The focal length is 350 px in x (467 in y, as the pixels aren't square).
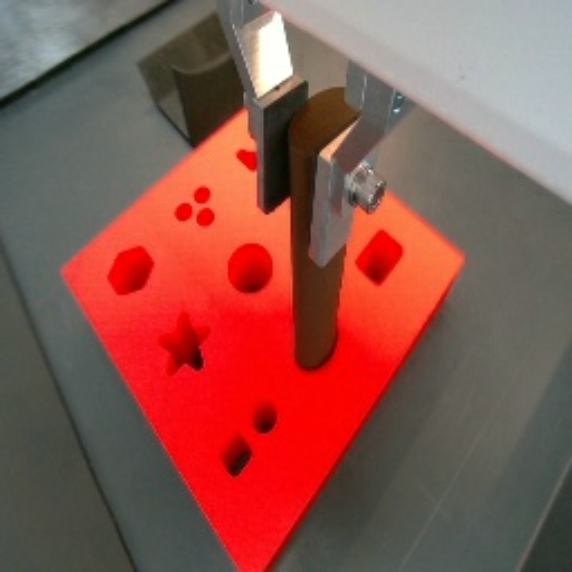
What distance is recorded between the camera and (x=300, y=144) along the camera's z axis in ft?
0.41

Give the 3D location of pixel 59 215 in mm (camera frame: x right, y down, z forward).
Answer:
(-236, -59, 372)

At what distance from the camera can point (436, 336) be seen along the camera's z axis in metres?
0.30

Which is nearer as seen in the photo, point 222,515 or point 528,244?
point 222,515

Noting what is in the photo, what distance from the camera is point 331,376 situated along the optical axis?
0.772 ft

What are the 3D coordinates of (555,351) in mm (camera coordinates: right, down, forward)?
(228, 39, 287)

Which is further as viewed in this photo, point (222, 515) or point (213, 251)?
point (213, 251)

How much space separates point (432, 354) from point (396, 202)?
0.10 m

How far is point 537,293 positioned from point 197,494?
0.31 metres

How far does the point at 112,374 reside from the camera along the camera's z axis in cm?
29.6

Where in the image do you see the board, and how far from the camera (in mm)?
(135, 360), 245 mm

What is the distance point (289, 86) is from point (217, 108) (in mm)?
304

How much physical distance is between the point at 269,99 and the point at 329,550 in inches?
8.68

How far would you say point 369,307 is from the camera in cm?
25.5

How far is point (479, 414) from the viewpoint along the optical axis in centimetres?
26.9

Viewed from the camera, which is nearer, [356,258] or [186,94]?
[356,258]

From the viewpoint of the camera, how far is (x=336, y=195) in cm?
11.3

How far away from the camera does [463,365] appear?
0.28m
